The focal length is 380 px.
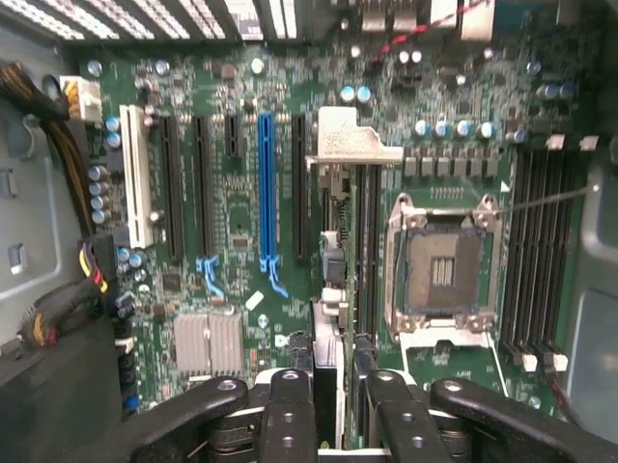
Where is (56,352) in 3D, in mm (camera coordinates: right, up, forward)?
(-126, -58, 188)

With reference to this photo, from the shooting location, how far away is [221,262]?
0.833 ft

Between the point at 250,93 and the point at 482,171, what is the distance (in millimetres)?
154

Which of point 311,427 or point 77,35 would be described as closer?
point 311,427

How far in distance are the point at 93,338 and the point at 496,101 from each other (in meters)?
0.283

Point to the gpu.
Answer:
(340, 252)

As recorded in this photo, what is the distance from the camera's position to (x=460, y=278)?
25.5cm

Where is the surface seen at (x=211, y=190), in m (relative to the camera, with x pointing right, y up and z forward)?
(-0.061, 0.029, 0.244)

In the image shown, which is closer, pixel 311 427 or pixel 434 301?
pixel 311 427

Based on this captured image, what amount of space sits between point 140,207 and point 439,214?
0.189 metres

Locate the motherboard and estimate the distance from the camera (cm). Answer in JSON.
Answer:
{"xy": [242, 288], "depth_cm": 25.7}

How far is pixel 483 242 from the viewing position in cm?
25.2

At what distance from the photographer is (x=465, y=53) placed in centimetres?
23.1

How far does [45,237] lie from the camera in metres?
0.214

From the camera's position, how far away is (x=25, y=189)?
199 millimetres

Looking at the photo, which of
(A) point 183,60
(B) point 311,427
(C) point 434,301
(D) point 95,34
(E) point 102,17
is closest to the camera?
(B) point 311,427

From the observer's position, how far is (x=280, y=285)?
0.250 meters

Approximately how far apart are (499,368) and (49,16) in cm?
34.2

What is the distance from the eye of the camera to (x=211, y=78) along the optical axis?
234 millimetres
